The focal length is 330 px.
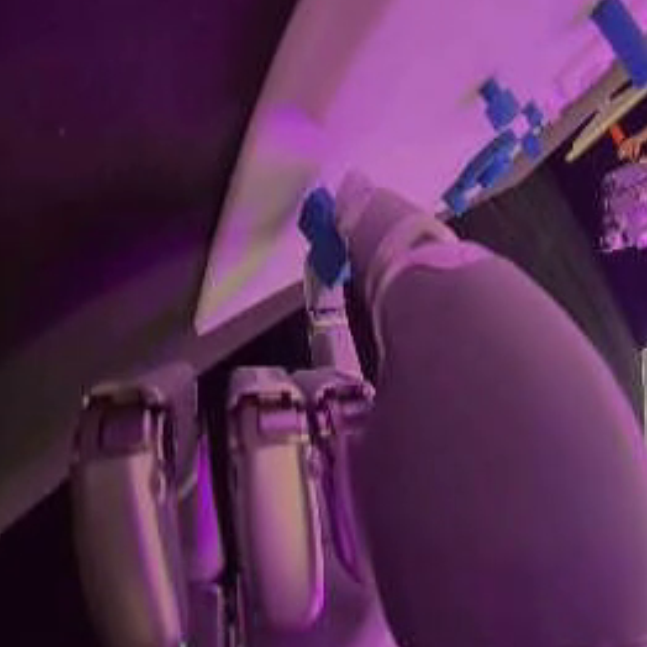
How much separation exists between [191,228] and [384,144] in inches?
2.96

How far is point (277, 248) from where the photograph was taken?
0.148 m

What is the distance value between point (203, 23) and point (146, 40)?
0.037 feet

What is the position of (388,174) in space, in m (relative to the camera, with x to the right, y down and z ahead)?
(0.030, -0.059, 0.157)

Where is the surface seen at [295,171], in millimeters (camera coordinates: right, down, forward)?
(-10, -39, 106)

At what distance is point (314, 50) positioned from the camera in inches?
2.62

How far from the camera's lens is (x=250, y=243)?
0.421 feet

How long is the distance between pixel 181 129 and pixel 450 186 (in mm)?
240

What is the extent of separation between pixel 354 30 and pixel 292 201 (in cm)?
6.5

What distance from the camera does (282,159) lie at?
0.316 ft

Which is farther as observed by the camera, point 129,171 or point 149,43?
point 129,171

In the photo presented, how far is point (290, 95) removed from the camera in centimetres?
7.6

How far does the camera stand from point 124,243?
9.0 centimetres

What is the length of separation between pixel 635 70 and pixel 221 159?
0.165 metres

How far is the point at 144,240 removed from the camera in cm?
9.5

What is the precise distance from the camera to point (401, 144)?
13.2cm

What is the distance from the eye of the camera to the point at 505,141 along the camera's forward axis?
8.66 inches

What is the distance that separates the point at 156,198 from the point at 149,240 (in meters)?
0.014

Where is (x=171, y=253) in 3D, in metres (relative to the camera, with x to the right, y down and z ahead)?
(-0.052, -0.019, 0.109)
